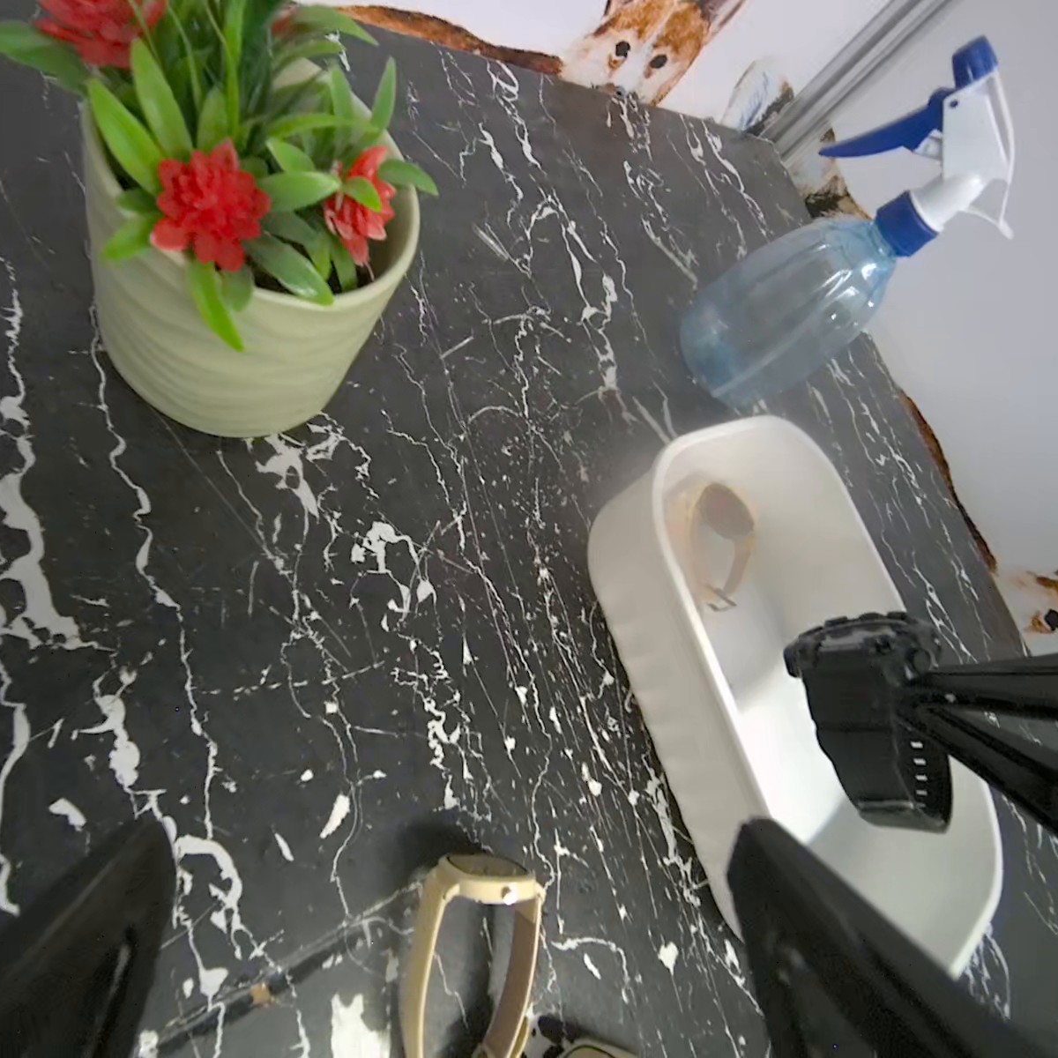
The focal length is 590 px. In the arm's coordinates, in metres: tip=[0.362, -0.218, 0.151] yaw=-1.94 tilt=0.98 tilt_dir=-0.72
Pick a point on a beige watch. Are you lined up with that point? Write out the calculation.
Beige watch: pixel (475, 875)
Where the gripper would land if lowered straight down: (273, 826)
Offset right in the picture ≈ 0.067 m
Offset up in the picture ≈ -0.015 m
Picture right, in the arm's axes = (cos(yaw), sin(yaw)) = (cos(-1.94), sin(-1.94)) = (-0.361, -0.933)
Picture up, in the arm's axes = (-sin(yaw), cos(yaw)) = (0.933, -0.361)
Move = offset right * picture right + offset up * picture up = 0.067 * (-0.361, -0.933) + (-0.015) * (0.933, -0.361) = (-0.038, -0.057) m
New position = tip + move = (0.362, -0.218) + (-0.038, -0.057) = (0.324, -0.275) m
Distance to move = sqrt((-0.038)^2 + (-0.057)^2) = 0.069 m
Lined up (within 0.02 m)? 0.069 >= 0.02, so no
